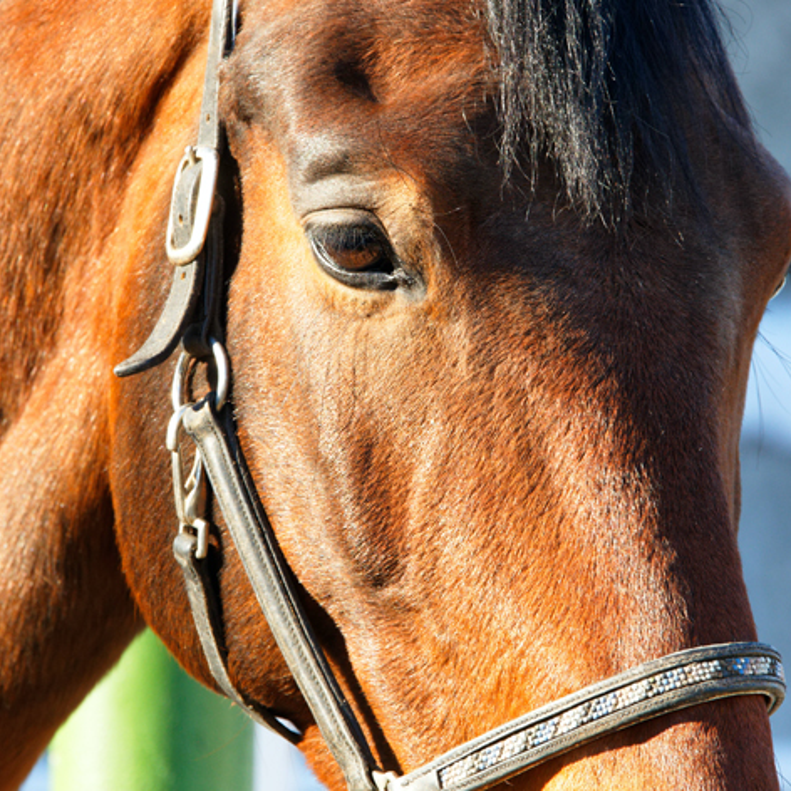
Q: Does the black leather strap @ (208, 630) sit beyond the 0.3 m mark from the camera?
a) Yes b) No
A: a) Yes
